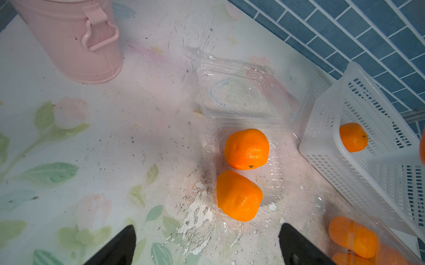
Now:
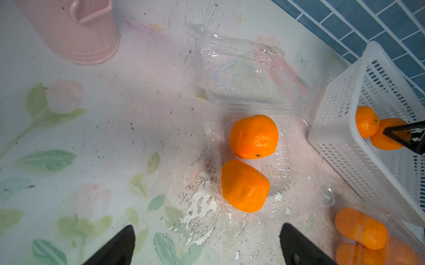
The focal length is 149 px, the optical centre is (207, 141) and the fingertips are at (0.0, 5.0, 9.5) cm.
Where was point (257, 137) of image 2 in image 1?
[249, 149]
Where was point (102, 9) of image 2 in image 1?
[109, 38]
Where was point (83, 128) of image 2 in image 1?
[87, 142]
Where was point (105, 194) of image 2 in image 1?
[105, 204]
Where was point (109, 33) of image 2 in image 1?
[113, 57]
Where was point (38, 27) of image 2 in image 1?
[50, 51]
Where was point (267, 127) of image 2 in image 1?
[258, 140]
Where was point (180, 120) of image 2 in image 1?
[178, 133]
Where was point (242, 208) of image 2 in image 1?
[236, 217]
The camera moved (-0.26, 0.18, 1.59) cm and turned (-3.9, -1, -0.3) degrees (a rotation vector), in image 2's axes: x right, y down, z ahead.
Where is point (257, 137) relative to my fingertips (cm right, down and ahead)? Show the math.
Same point in image 1: (249, 149)
Lens distortion: small
Without the rotation = (249, 149) rotated by (3.9, 1, 0.3) degrees = (252, 139)
Shift in x = 252 − 257 = -5 px, too small to triangulate
Depth ≈ 21.9 cm
Right of the camera = (x − centre x) × depth / focal length = (257 − 207) × 21.9 / 149 = 7.3 cm
Down from the camera = (y − centre y) × depth / focal length = (137 − 141) × 21.9 / 149 = -0.6 cm
Offset = (right, down, depth) − fingertips = (7.3, -0.6, 21.9) − (0.0, 5.0, 9.5) = (7.3, -5.6, 12.4) cm
Between the fingers? no
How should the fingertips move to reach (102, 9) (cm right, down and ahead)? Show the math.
Same point in image 1: (109, 38)
Lens distortion: small
Without the rotation = (109, 38) rotated by (3.9, 1, 0.3) degrees = (108, 23)
Shift in y = 23 − 9 = 14 px
Pixels from centre = 23 − 141 = -118 px
Depth = (focal length × move down − pixels from centre × move ahead) / shift = (149 × 0.18 − (-118) × 1.59) / 14 = (26.82 − (-187.62)) / 14 = 214.44 / 14 = 15.3 cm
Right of the camera ≈ -10.8 cm
Down from the camera ≈ -12.7 cm
Offset = (right, down, depth) − fingertips = (-10.8, -12.7, 15.3) − (0.0, 5.0, 9.5) = (-10.8, -17.7, 5.8) cm
Between the fingers? no
